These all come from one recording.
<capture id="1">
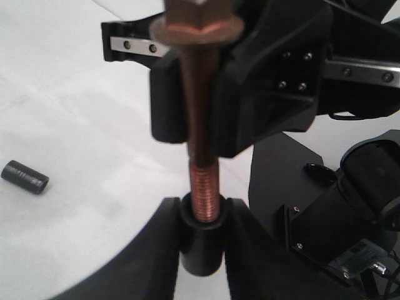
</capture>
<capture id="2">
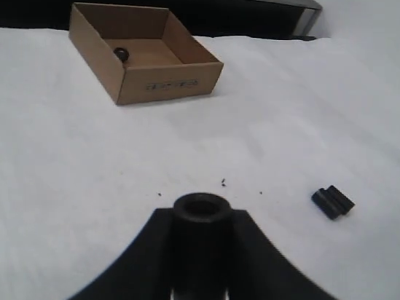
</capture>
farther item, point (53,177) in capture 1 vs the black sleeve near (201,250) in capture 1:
point (53,177) in capture 1
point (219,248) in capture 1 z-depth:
105 mm
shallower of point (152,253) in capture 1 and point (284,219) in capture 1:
point (152,253) in capture 1
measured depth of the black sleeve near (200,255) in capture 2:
106 mm
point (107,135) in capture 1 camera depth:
359 mm
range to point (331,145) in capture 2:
517 mm
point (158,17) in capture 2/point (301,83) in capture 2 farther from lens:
point (301,83) in capture 2
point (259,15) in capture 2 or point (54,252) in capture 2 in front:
point (54,252) in capture 2
